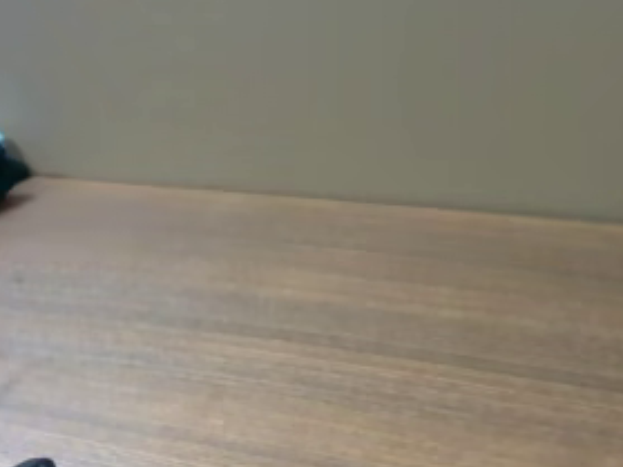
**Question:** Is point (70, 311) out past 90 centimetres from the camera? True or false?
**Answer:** False

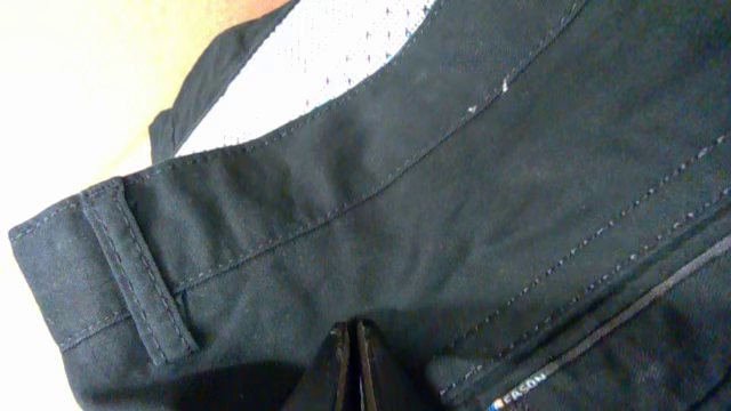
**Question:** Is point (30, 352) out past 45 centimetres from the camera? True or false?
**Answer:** False

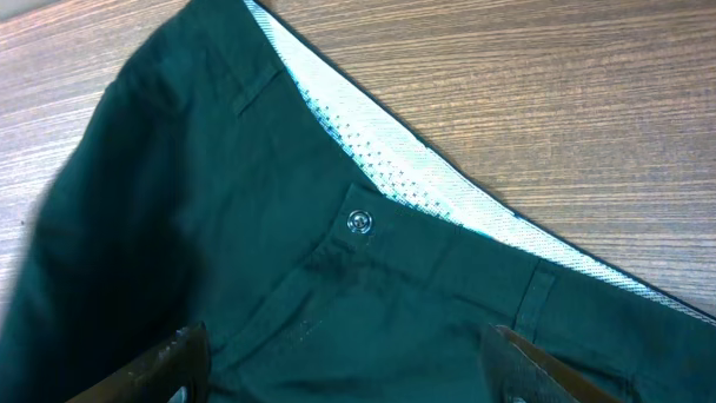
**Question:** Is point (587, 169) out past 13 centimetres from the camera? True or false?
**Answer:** True

